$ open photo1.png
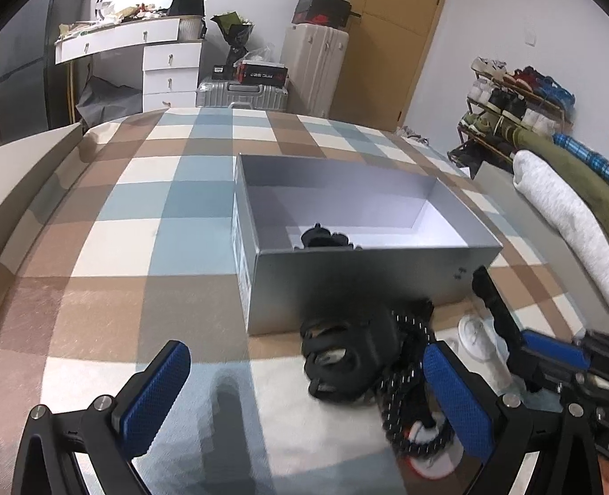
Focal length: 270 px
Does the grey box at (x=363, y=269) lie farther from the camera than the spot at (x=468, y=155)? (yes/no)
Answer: no
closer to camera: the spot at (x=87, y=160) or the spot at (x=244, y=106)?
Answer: the spot at (x=87, y=160)
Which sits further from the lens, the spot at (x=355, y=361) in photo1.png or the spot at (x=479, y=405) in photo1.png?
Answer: the spot at (x=355, y=361) in photo1.png
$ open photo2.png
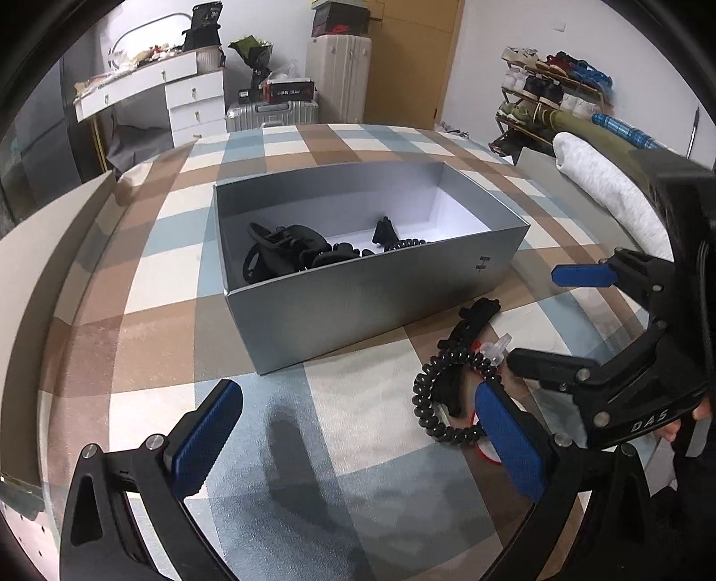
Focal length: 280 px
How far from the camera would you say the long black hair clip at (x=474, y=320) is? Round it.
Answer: 7 inches
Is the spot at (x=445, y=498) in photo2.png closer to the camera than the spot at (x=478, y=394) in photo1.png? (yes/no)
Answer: no
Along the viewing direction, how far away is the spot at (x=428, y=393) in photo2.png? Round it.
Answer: 5 inches
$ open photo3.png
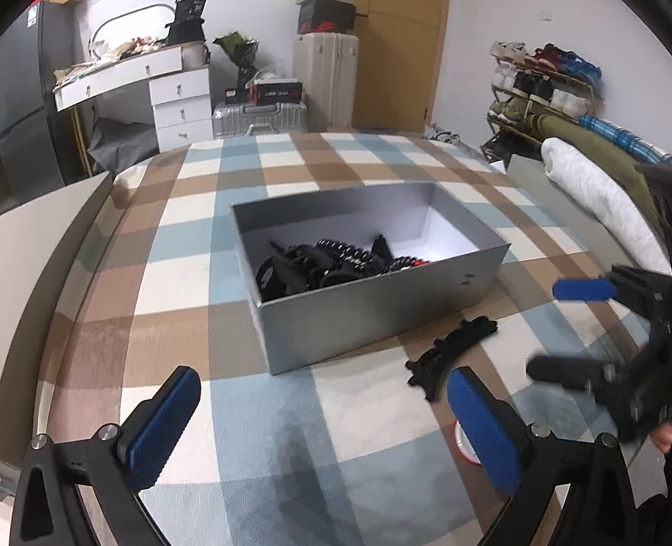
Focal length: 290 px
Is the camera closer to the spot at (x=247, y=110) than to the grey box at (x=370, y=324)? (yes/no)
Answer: no
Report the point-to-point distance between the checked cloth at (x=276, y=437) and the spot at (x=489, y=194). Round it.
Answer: 18 inches
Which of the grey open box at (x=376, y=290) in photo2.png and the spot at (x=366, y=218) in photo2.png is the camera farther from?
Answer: the spot at (x=366, y=218) in photo2.png
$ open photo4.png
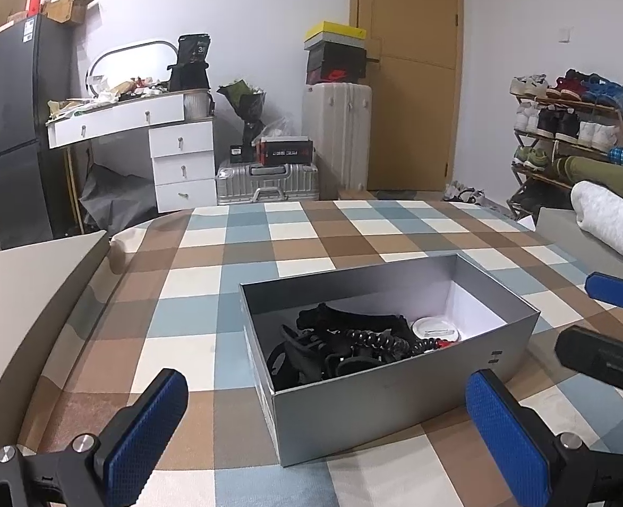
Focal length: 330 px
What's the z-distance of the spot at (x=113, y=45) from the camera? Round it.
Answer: 59 inches
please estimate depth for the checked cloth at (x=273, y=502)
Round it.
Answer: 5 inches
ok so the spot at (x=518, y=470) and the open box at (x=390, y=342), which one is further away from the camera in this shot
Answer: the open box at (x=390, y=342)
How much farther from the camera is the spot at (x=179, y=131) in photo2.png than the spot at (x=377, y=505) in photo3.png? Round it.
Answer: 39 inches
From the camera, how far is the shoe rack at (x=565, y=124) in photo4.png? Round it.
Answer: 43 inches
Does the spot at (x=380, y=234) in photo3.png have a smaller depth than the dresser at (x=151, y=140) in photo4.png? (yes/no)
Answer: yes
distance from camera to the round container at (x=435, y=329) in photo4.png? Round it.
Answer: 10 inches
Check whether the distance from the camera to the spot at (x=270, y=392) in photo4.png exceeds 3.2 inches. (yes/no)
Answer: yes
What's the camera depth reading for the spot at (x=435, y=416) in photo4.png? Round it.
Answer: 7 inches
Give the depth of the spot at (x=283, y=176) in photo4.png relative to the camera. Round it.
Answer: 58 inches
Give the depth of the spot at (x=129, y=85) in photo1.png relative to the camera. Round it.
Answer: 56 inches
